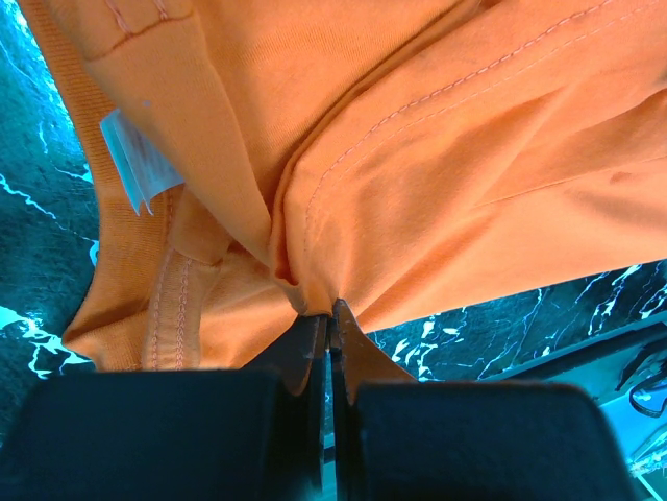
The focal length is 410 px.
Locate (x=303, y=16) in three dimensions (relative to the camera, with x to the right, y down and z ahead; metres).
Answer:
(-0.008, -0.057, 0.097)

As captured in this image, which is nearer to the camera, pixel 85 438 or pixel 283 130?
pixel 85 438

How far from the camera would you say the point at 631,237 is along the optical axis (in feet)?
0.742

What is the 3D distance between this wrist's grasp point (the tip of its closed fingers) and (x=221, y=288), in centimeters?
3.9

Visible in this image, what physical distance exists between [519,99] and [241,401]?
5.15 inches

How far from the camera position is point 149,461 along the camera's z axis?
0.029 meters

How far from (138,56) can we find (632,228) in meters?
0.248

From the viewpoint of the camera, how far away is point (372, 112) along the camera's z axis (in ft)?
0.387

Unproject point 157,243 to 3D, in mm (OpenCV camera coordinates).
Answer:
(-58, -3, 133)

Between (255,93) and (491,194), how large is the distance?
104 mm

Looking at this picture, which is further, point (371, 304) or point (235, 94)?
point (371, 304)

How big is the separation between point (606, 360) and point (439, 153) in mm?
349

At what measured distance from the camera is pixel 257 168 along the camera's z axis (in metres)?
0.119

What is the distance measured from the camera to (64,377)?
0.111 feet

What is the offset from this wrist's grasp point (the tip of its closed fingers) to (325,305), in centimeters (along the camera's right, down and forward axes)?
(-0.1, -0.3, -1.9)

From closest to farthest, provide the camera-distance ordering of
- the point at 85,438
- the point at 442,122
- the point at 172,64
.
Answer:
1. the point at 85,438
2. the point at 172,64
3. the point at 442,122

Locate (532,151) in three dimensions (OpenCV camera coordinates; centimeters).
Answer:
(7.8, -4.0, 15.9)

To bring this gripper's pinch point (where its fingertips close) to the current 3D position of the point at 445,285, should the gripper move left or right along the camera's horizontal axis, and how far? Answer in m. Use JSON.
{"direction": "right", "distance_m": 0.056}

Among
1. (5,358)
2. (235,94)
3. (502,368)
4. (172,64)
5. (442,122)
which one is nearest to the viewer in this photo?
(172,64)

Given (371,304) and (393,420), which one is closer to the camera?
(393,420)

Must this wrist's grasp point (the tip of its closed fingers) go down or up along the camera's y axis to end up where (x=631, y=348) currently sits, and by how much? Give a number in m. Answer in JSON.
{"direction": "down", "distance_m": 0.069}

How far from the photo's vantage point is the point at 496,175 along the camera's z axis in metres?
0.143

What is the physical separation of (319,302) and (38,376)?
11.9cm

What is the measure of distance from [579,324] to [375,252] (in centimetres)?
24.1

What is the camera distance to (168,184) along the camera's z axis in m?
0.110

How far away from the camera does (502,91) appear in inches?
4.84

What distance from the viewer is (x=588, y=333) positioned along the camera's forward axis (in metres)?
0.324
